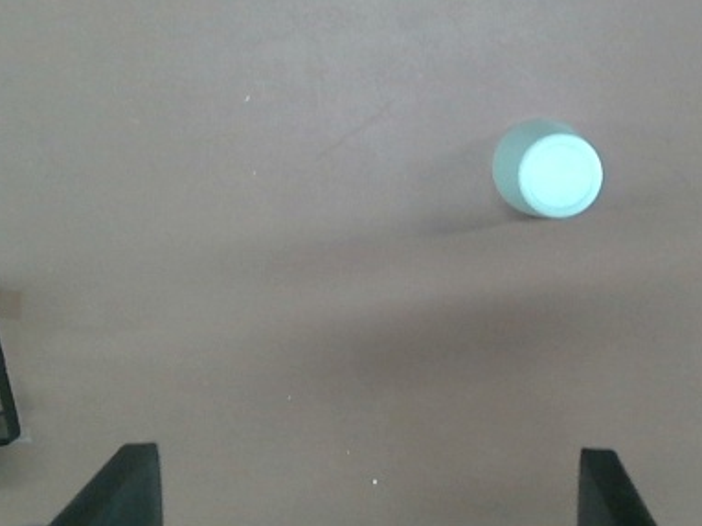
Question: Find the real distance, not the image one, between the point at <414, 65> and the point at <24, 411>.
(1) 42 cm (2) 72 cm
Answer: (1) 42 cm

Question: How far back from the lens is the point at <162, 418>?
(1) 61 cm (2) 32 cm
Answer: (1) 61 cm

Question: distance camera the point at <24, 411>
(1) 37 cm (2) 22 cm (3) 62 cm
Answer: (3) 62 cm

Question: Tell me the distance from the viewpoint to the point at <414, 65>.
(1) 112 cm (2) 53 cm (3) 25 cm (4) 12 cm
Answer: (2) 53 cm

